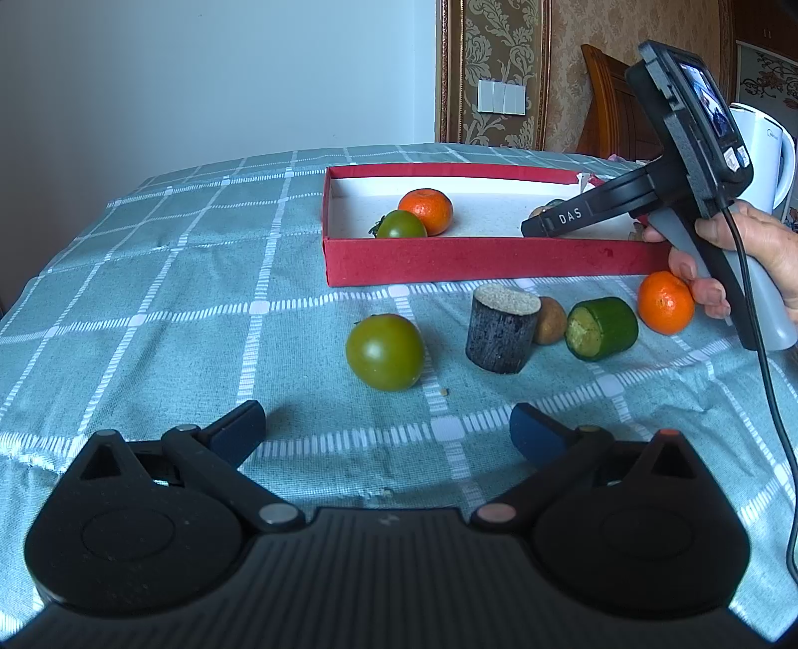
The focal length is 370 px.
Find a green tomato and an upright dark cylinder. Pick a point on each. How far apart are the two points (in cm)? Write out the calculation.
Green tomato: pixel (385, 352), depth: about 15.5 cm
Upright dark cylinder: pixel (501, 330), depth: about 16.9 cm
Difference in the image plane: about 5.5 cm
Depth difference = 16.9 - 15.5 = 1.4 cm
Total distance = sqrt(difference in the image plane^2 + depth difference^2) = sqrt(5.5^2 + 1.4^2) = 5.7 cm
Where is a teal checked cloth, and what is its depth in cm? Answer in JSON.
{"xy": [150, 350], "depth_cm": 19.0}
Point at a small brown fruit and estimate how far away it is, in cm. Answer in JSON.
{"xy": [550, 327], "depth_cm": 18.6}
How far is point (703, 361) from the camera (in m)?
0.174
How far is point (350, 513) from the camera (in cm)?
6.0
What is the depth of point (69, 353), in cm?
18.1
